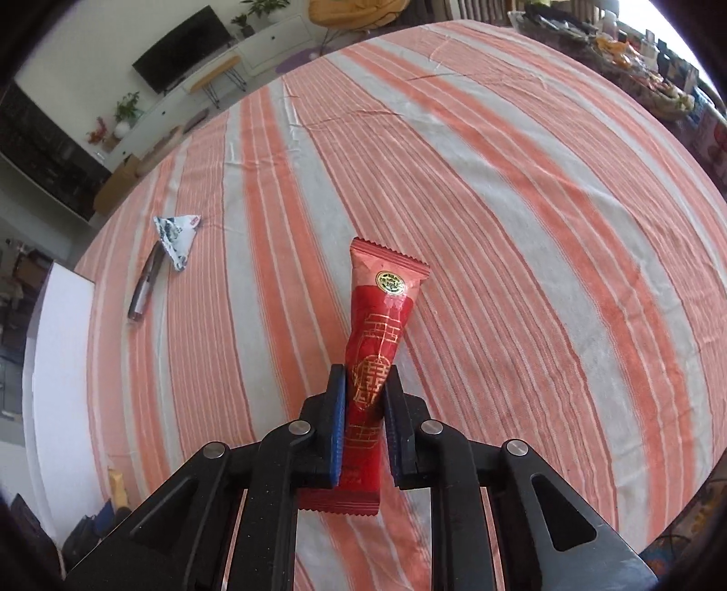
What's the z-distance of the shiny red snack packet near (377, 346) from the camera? 11.0 centimeters
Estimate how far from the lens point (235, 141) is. 29.7 centimeters
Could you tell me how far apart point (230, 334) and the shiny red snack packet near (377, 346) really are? 12.6 centimeters
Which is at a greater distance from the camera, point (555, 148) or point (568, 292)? point (555, 148)
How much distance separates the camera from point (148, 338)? 22.0 centimeters
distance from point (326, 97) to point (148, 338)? 33.4 centimeters
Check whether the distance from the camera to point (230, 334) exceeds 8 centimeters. yep
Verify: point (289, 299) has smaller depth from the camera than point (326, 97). yep
